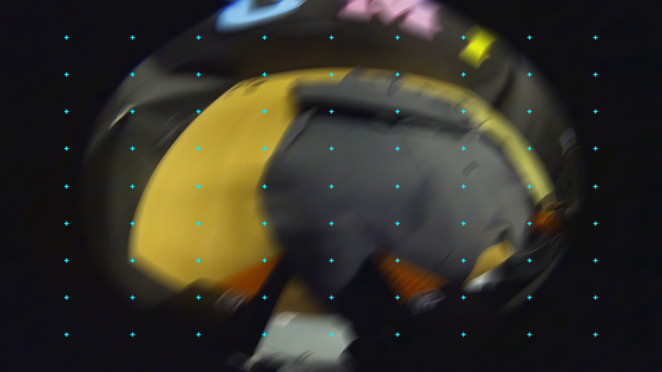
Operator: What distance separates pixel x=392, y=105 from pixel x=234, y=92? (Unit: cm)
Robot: A straight line from pixel x=392, y=105 to pixel x=234, y=92 would be 54.6cm long.
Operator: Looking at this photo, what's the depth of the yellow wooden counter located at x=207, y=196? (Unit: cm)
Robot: The yellow wooden counter located at x=207, y=196 lies at roughly 17.3cm from the camera.
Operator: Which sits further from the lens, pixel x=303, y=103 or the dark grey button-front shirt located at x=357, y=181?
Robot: Checking the dark grey button-front shirt located at x=357, y=181 against pixel x=303, y=103, the farther from the camera turns out to be pixel x=303, y=103.
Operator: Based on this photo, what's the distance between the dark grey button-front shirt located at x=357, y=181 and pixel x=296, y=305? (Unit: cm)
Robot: From the dark grey button-front shirt located at x=357, y=181 to pixel x=296, y=305 it is 15.1cm.
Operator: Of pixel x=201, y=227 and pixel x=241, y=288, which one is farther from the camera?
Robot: Out of pixel x=241, y=288 and pixel x=201, y=227, the one further from the camera is pixel x=201, y=227.
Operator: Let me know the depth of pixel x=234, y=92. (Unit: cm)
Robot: The distance between the lens and pixel x=234, y=92 is 41.9cm.
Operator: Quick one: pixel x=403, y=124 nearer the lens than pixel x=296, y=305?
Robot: No.
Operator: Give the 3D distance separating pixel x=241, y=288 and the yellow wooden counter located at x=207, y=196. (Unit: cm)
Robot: From pixel x=241, y=288 to the yellow wooden counter located at x=207, y=196 it is 15.5cm.
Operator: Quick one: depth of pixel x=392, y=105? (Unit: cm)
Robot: By my estimate, pixel x=392, y=105 is 20.6cm from the camera.
